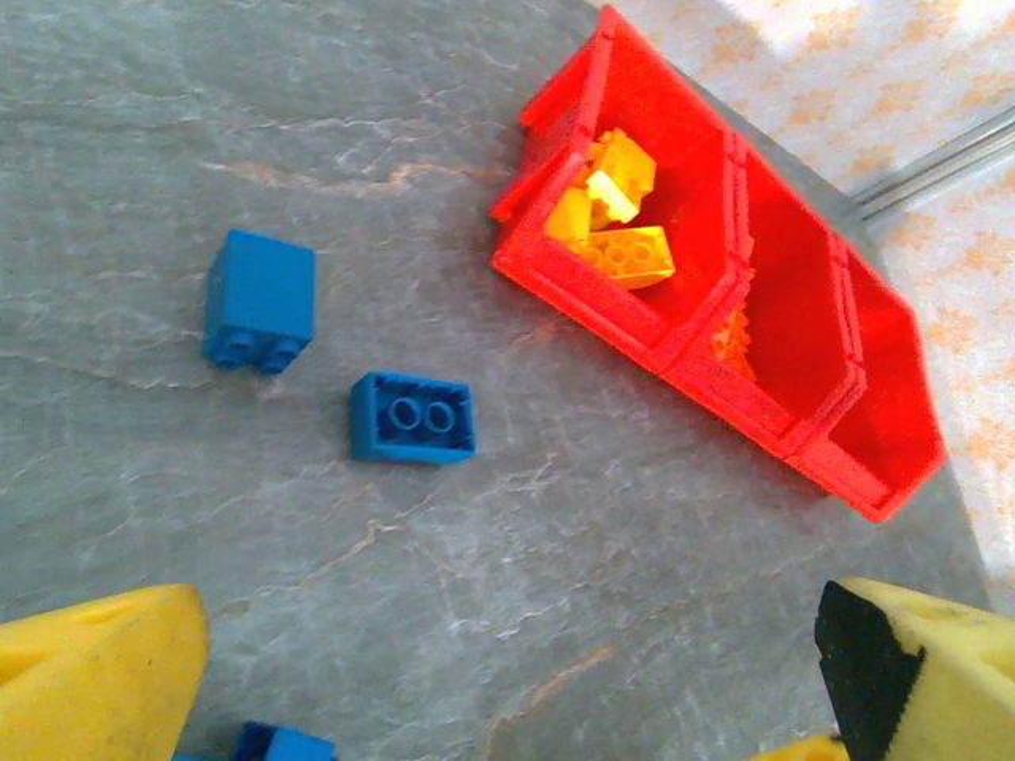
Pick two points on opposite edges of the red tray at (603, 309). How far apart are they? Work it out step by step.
Physical size ≈ 38.1 cm
Edge pixels: (525, 108), (914, 492)
Size in the image = sqrt((914 - 525)^2 + (492 - 108)^2) = 547 px
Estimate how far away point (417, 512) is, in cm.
26.4
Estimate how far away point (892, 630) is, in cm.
7.3
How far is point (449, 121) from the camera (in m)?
0.364
